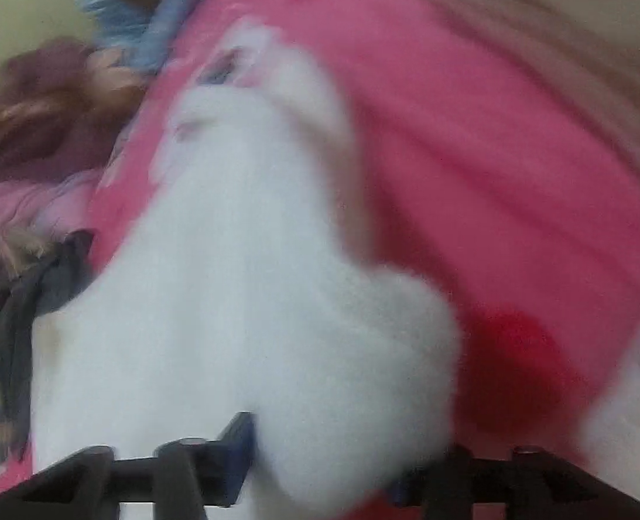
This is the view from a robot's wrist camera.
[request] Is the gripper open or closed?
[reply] The gripper is open, with its two jaws apart on either side of part of the white fabric.
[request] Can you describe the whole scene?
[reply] A fuzzy white fabric item lies on a bright pink cloth, with the dark jaws of a gripper at the bottom edge. More fabric in pink, dark grey, brownish and blue tones is piled at the left. The picture is quite blurry.
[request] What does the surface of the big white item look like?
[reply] It looks soft and fuzzy, like fleece or plush.
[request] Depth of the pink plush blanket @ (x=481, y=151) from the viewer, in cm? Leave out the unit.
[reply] 14.9
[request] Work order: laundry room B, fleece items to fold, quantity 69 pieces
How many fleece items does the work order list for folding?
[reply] 69 pieces
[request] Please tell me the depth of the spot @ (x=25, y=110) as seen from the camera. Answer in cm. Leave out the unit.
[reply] 89.9
